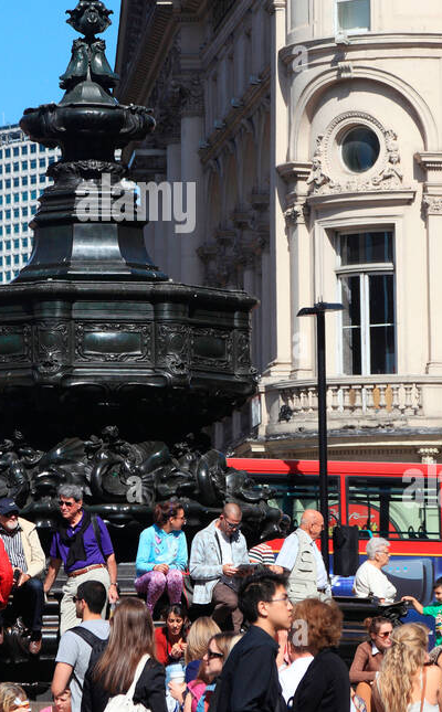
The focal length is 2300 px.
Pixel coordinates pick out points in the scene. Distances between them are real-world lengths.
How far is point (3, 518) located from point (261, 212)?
118ft

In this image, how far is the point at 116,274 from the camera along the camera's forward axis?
19.4 metres

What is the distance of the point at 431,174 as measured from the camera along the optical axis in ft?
159

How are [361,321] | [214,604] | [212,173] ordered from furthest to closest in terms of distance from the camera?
1. [212,173]
2. [361,321]
3. [214,604]

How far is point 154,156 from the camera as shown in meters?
71.5

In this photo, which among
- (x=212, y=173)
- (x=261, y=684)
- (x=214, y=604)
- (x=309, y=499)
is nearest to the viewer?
(x=261, y=684)

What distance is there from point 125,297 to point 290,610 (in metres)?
7.66

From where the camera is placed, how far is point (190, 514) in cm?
1877

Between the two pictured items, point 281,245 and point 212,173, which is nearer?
point 281,245

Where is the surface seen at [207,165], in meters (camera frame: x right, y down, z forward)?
(-0.37, -5.21, 62.64)

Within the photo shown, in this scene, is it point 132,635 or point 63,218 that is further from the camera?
point 63,218

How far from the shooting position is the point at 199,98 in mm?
64330

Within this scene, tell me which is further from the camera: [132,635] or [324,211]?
[324,211]

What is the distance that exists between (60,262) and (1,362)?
1.20m

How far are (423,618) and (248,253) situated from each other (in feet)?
104

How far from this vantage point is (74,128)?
20.2m

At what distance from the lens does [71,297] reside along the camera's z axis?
749 inches

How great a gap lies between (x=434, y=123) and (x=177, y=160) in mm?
18772

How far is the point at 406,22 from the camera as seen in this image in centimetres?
4898

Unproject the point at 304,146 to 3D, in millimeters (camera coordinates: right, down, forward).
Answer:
(1814, -4559, 49919)

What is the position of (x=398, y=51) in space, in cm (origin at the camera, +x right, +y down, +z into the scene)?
(377, -649, 4887)

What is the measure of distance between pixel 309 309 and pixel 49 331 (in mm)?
21878

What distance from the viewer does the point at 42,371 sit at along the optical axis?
61.6 ft
